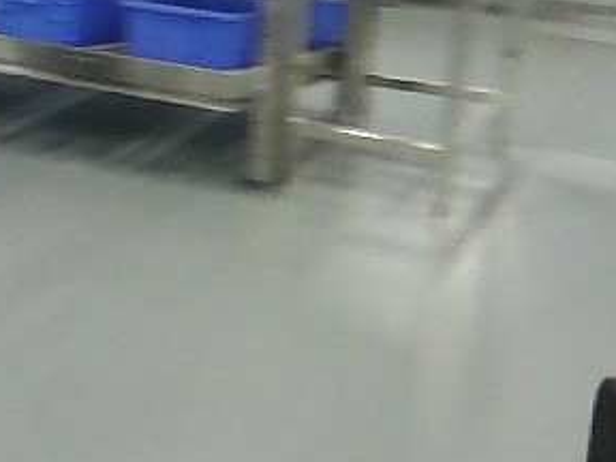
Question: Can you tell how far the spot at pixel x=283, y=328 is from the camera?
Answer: 2.2 m

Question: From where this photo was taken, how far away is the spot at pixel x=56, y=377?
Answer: 2.0 m

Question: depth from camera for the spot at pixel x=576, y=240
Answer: 2.7 m

